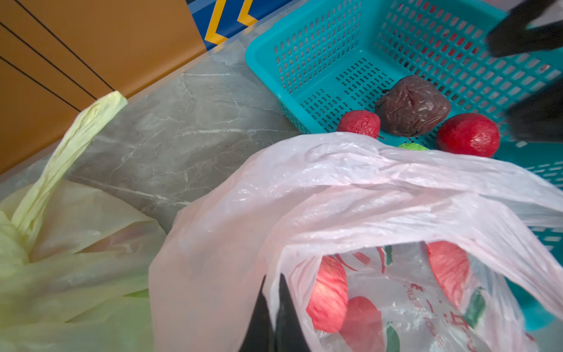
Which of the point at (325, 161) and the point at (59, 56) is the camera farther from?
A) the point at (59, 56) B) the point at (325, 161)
A) the point at (59, 56)
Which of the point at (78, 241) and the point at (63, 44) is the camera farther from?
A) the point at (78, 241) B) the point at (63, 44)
B) the point at (63, 44)
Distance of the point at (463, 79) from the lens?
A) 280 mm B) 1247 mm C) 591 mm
A) 280 mm
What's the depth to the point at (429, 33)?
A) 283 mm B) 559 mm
A) 283 mm
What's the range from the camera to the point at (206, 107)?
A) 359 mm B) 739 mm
A) 359 mm
